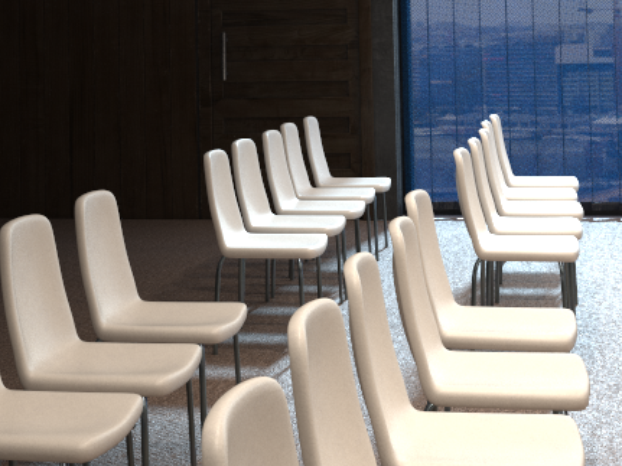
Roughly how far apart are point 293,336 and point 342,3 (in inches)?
298

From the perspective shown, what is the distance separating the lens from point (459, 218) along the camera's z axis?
392 inches

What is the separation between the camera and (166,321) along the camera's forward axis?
4608mm

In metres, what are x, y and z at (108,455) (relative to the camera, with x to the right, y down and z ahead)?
(-0.70, 0.75, 4.66)

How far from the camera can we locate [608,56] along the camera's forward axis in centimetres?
964

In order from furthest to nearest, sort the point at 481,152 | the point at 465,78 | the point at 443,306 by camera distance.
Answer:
the point at 465,78 → the point at 481,152 → the point at 443,306

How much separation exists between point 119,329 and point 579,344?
8.12ft

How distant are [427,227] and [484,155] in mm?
2512

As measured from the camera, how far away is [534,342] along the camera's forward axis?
4154 mm

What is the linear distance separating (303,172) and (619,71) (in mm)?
2973

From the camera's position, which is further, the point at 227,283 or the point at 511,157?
the point at 511,157

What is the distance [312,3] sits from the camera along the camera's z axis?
9.81 m

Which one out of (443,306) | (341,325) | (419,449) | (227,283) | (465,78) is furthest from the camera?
(465,78)

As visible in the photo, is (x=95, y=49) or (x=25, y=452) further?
(x=95, y=49)

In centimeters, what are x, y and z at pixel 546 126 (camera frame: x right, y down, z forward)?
(182, -82, 981)

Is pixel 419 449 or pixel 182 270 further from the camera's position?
pixel 182 270

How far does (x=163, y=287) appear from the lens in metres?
7.55

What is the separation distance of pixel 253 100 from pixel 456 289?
10.8ft

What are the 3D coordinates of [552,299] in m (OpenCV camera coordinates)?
(1.29, 0.34, 6.99)

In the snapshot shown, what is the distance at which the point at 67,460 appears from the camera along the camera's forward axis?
127 inches

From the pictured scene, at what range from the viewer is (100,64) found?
10.2m

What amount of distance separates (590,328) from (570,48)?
388 cm

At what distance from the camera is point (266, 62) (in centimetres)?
996
